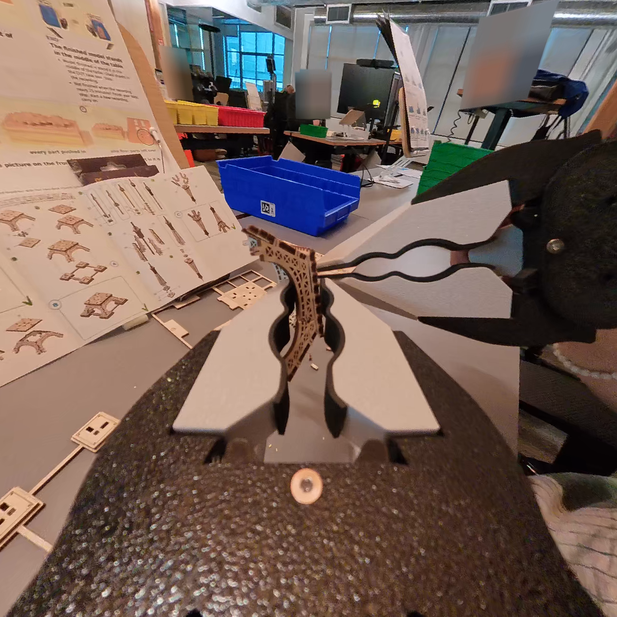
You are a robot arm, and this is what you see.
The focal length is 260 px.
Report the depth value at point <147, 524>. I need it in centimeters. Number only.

4.5

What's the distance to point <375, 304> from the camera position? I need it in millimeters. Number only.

146

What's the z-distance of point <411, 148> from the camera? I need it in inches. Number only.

40.3

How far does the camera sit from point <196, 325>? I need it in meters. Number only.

0.316

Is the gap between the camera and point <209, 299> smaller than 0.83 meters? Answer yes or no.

Yes.

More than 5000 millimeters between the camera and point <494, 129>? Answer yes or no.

No.

